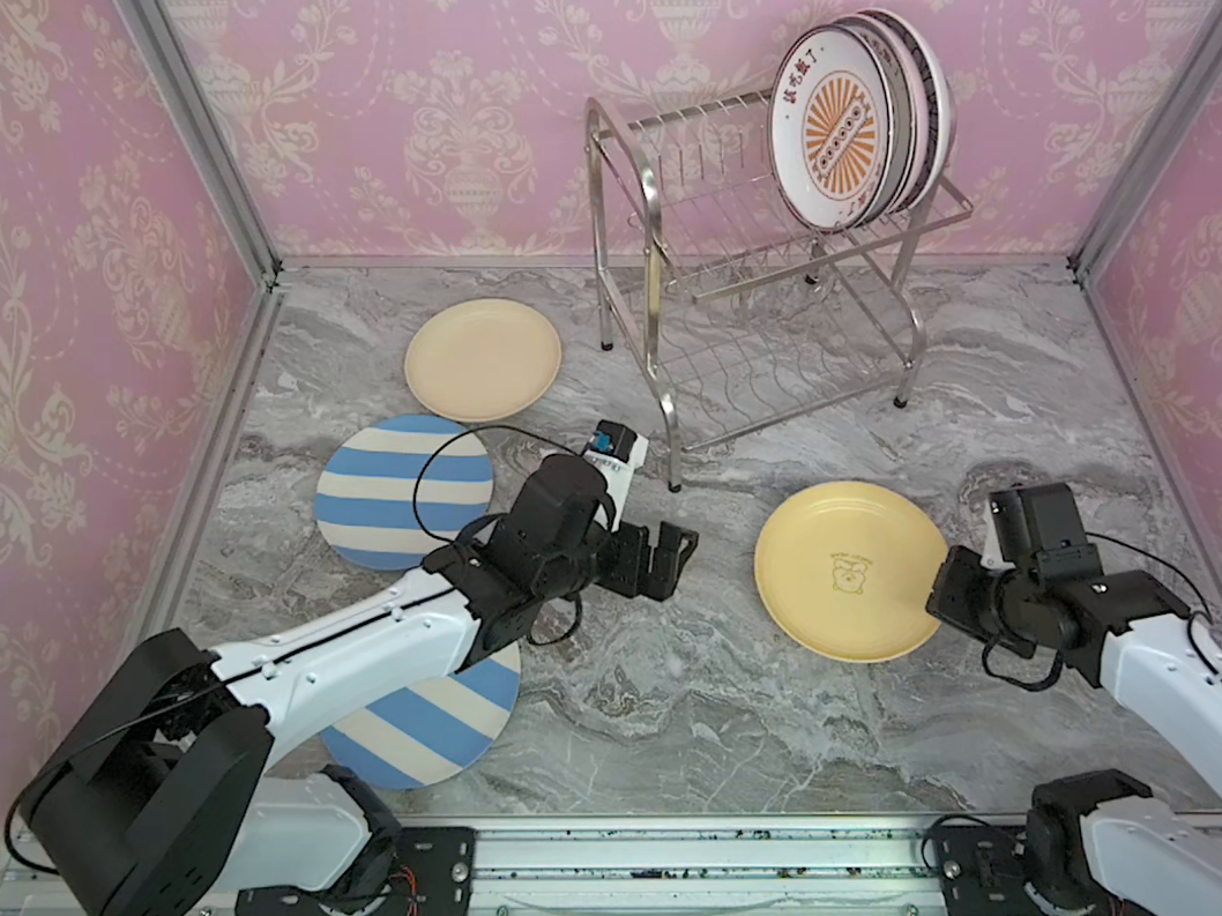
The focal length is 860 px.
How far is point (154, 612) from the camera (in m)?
0.965
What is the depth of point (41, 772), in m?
0.446
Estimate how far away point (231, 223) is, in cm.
118.3
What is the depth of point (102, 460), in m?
0.909
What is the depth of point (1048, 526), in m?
0.674
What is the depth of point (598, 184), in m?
0.923
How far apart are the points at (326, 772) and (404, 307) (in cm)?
65.0
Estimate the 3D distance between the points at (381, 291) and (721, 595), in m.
0.632
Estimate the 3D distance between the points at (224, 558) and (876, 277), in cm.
81.3
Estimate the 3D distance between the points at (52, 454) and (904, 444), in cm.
91.8
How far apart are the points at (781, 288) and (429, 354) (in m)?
0.490
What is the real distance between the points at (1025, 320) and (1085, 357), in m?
0.089
